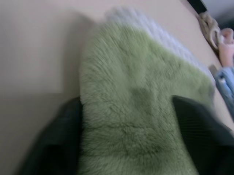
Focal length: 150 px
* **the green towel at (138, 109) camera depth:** 3.8 in
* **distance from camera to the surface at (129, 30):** 4.0 in
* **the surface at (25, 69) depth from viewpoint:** 3.2 in
